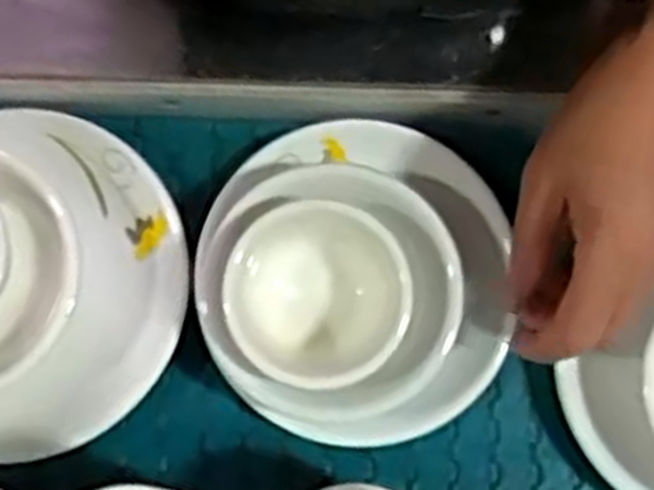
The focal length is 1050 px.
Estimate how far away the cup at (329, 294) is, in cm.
46.7
